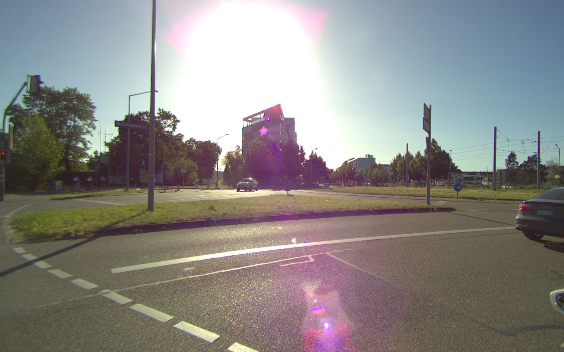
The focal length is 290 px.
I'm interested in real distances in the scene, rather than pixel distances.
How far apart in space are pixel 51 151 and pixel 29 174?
2.81 m

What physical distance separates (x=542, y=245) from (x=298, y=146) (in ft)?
225

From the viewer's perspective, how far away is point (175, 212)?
8972 mm

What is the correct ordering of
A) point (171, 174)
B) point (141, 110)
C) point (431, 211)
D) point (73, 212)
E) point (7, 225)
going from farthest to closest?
point (171, 174) → point (141, 110) → point (431, 211) → point (73, 212) → point (7, 225)

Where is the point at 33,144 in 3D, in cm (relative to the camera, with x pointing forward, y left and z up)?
(2760, 2394, 310)

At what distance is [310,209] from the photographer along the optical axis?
431 inches

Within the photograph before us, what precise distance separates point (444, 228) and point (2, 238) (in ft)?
36.5

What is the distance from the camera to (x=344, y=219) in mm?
9726

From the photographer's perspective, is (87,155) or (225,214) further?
(87,155)

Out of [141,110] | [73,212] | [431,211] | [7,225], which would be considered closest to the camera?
[7,225]

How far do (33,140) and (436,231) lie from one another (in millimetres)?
34593

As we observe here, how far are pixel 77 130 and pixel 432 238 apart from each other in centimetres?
7404

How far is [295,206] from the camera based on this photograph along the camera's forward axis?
11098mm

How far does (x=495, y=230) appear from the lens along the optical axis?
336 inches

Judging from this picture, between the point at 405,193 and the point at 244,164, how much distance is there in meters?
44.5

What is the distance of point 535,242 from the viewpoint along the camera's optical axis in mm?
7002

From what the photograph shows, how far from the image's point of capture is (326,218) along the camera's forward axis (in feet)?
31.8

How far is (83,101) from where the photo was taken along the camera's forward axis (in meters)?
60.4

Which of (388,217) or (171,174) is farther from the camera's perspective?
(171,174)

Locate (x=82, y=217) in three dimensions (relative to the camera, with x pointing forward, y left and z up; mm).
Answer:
(8286, 5769, -1083)

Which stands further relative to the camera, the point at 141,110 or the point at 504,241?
the point at 141,110

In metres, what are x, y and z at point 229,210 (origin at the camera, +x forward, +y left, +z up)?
(9.69, 1.82, -1.03)

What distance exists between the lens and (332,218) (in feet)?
32.8
